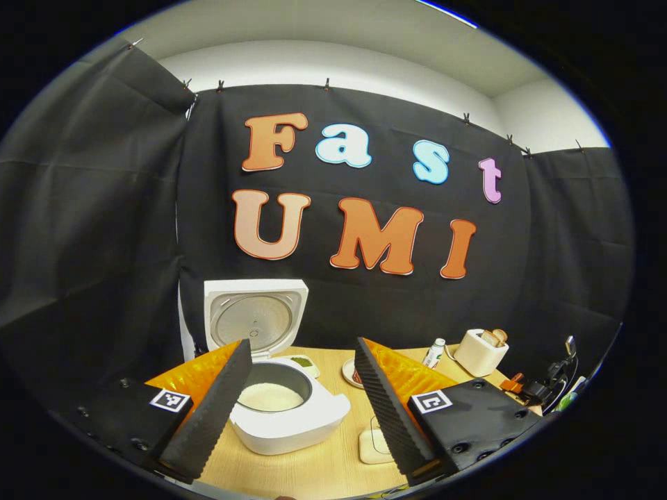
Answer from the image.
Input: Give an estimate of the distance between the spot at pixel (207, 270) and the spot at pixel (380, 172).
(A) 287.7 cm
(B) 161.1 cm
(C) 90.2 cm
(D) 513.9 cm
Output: C
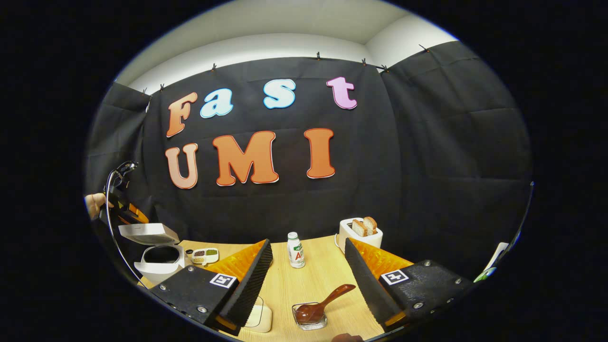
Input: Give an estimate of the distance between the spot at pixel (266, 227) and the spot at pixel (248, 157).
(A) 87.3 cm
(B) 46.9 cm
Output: B
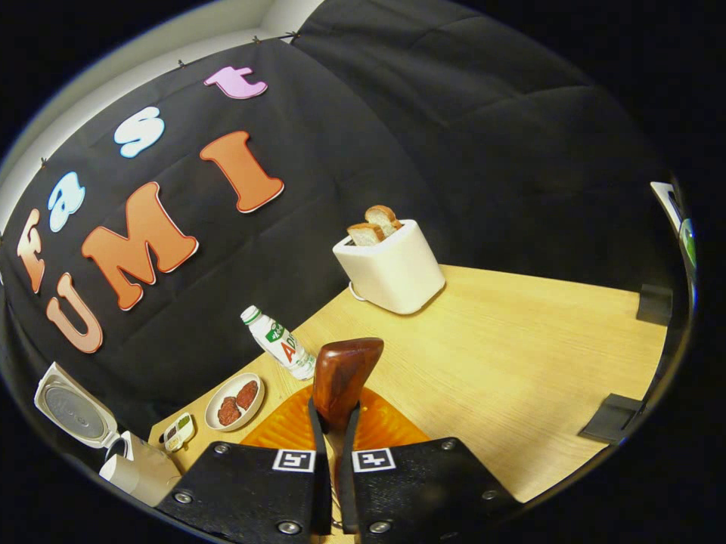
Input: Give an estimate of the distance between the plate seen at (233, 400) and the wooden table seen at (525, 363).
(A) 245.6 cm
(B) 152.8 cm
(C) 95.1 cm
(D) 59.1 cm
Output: D
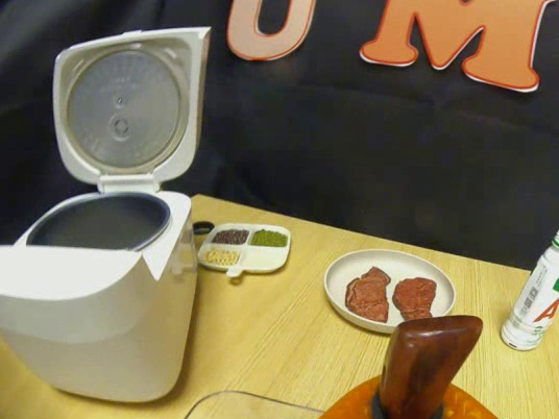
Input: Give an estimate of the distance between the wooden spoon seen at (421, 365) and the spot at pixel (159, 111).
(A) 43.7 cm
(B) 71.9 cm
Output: A
